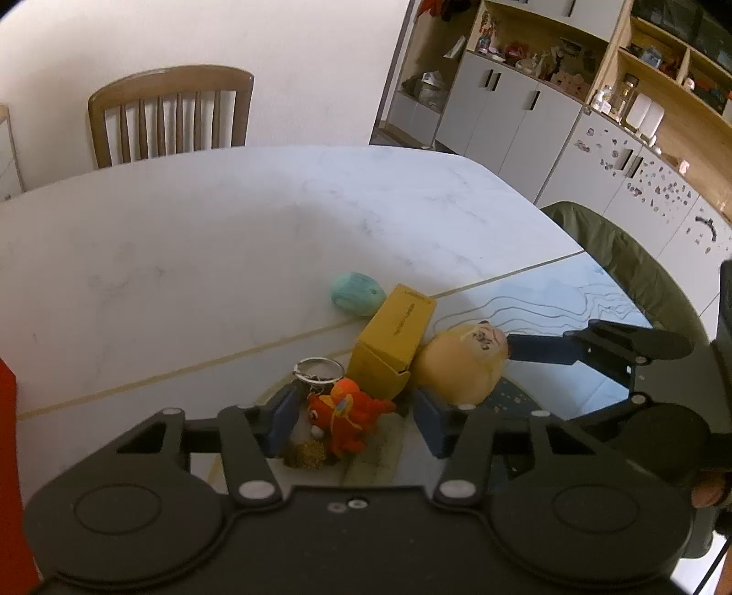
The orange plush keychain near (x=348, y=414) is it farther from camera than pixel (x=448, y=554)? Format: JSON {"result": true}
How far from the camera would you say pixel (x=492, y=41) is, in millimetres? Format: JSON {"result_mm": 1730}
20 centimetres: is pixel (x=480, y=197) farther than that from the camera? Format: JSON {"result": true}
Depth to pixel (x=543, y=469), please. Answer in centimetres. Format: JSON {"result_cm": 6.1}
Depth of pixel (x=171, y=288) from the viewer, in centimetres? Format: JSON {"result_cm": 21.7}
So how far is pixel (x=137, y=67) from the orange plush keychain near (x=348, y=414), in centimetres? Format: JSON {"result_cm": 101.2}
